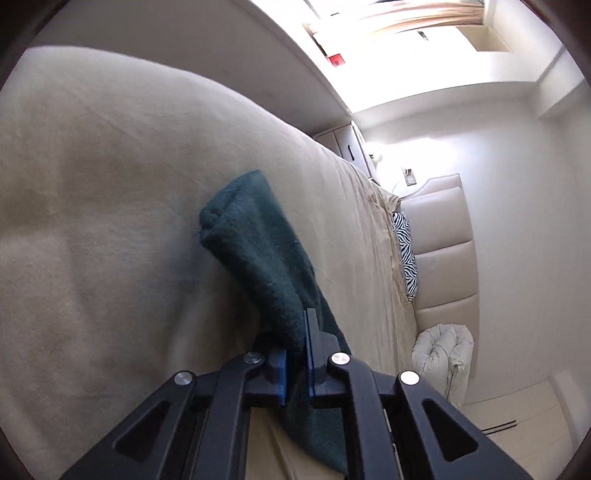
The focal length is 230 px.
Which one's nearer, pixel (x=313, y=333) or pixel (x=341, y=144)? Answer in JSON. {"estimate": "pixel (x=313, y=333)"}
Could you figure out which of pixel (x=381, y=176) and pixel (x=342, y=364) is farther away? Answer in JSON. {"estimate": "pixel (x=381, y=176)"}
Work out how far pixel (x=386, y=151) is from the camera's viewpoint. I need it in inches. Answer in JSON. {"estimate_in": 67.9}
Next: pixel (x=277, y=418) or pixel (x=370, y=247), which is closer to the camera? Answer in JSON. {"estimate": "pixel (x=277, y=418)"}
Using depth, how far is pixel (x=386, y=151) from pixel (x=381, y=176), in inches? Answer in JSON. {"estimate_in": 9.3}
